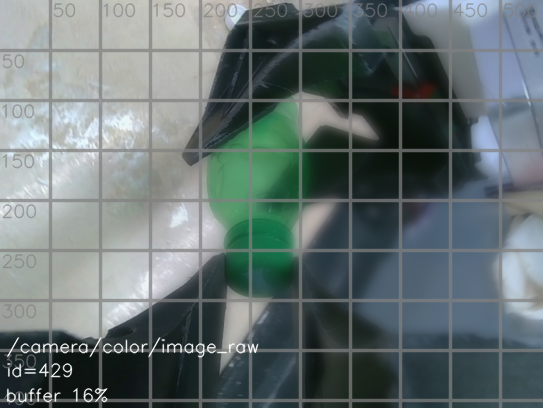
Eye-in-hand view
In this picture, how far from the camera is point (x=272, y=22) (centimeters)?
15 cm
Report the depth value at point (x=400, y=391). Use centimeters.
3 cm
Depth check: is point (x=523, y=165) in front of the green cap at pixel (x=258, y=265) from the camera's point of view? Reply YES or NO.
YES
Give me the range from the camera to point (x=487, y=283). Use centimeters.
68 cm
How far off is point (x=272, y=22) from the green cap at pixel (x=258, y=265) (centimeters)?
11 cm
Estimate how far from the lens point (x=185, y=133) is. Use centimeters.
34 cm
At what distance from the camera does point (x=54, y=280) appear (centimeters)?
26 cm
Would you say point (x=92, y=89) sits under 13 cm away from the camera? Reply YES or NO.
NO
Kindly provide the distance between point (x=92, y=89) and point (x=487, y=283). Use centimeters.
76 cm
